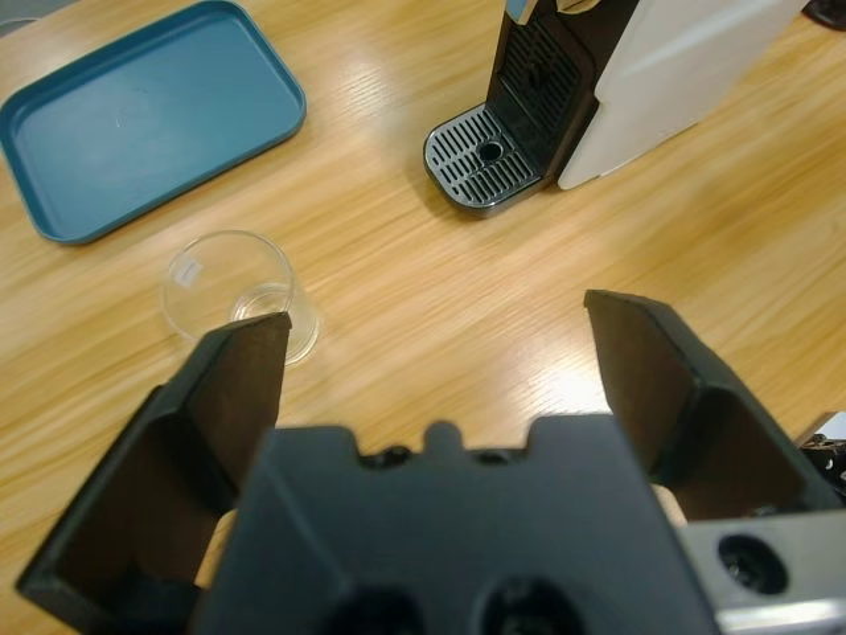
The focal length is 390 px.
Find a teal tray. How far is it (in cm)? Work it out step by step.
Position in the image: (139, 111)
Opposite edges: (17, 185), (273, 51)
Apparent size = sqrt((273 - 17)**2 + (185 - 51)**2) = 289 px
Real size ~ 24.2 cm
Distance = focal length * real size / apparent size = 390 * 24.2 / 289 = 32.7 cm
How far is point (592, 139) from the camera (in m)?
0.28
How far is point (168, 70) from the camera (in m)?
0.35
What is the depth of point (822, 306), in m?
0.33
